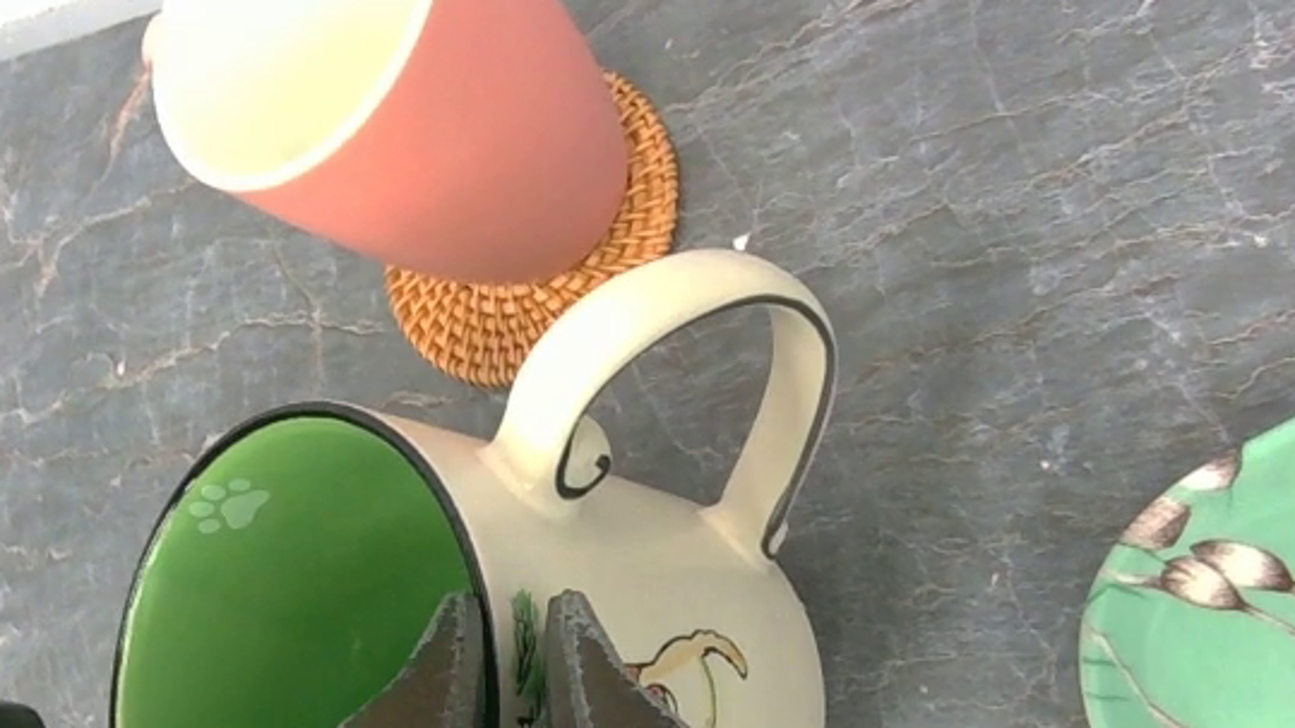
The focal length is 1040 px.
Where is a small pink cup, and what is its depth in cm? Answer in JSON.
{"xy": [380, 97], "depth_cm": 19.6}
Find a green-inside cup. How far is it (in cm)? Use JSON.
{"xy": [303, 565], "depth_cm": 21.1}
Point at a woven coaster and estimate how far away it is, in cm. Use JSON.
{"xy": [472, 325], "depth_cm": 30.9}
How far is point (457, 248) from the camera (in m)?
0.250
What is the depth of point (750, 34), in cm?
28.0
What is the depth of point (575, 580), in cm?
16.5
